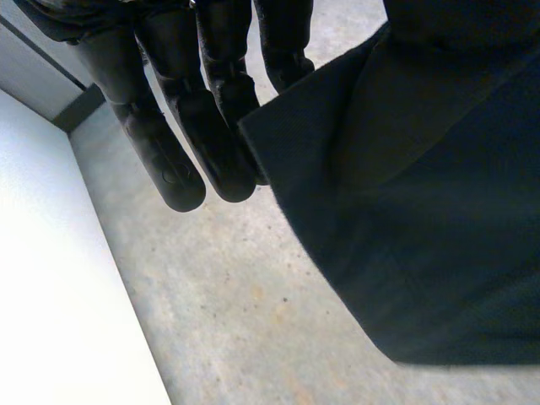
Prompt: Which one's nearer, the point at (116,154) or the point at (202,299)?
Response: point at (202,299)

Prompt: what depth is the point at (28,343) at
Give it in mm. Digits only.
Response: 468

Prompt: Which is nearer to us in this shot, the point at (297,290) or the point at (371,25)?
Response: point at (297,290)

